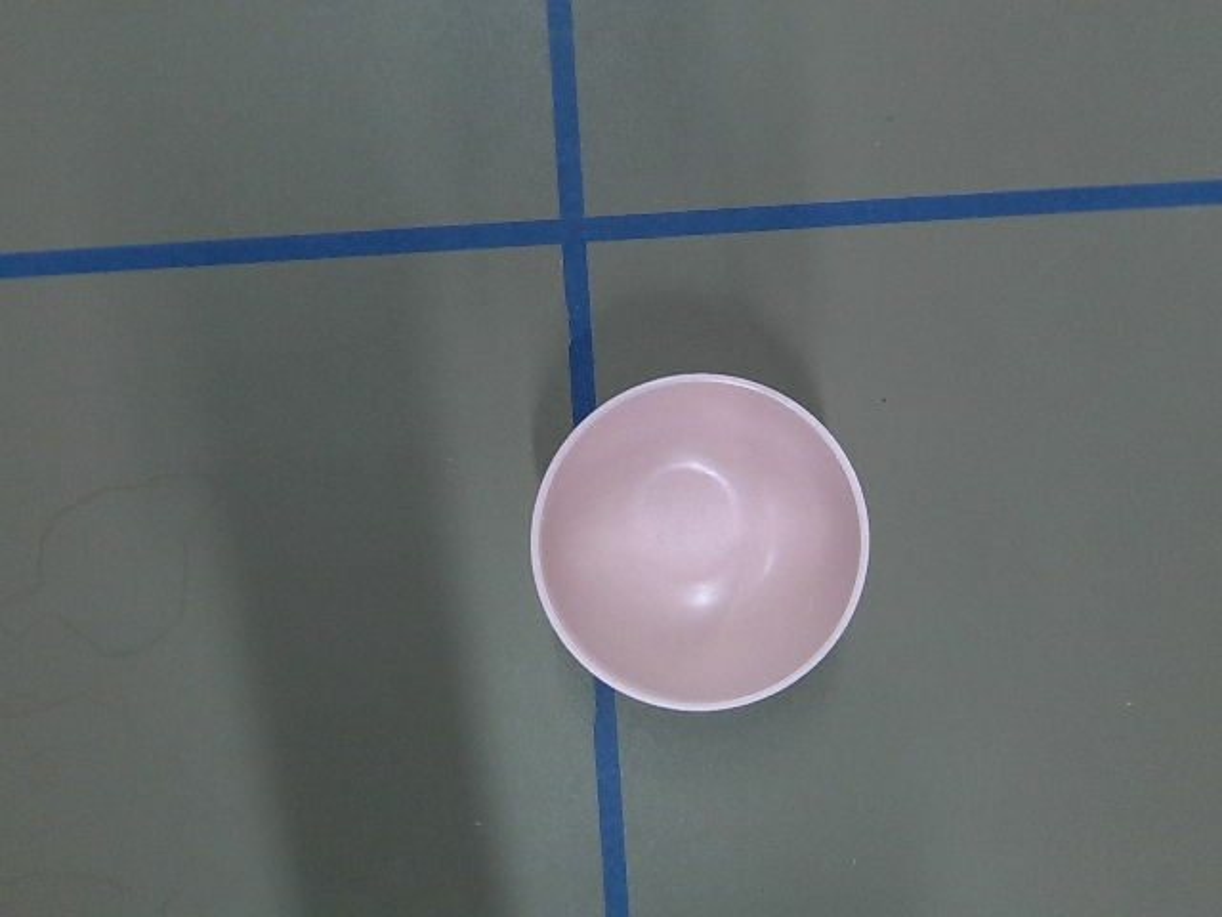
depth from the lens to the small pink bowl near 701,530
Roughly 35.6 centimetres from the viewpoint.

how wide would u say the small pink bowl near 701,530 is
Around 12.0 centimetres, I'd say.

